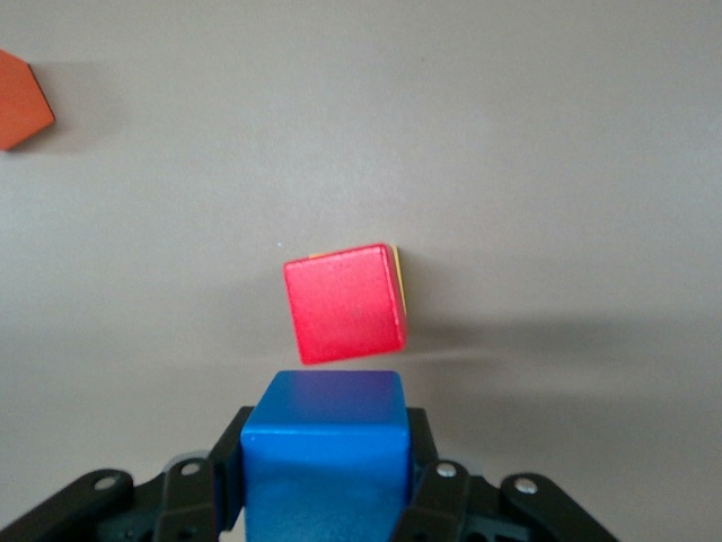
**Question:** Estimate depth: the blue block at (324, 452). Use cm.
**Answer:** Close to 13 cm.

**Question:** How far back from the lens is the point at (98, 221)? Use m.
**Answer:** Roughly 0.32 m from the viewpoint.

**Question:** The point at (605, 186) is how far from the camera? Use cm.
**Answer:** About 27 cm from the camera.

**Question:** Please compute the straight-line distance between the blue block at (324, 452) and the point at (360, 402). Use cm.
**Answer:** About 2 cm, straight-line.

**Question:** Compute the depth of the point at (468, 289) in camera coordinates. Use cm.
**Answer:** The camera is 29 cm from the point at (468, 289).

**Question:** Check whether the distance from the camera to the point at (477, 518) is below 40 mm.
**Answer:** Nope

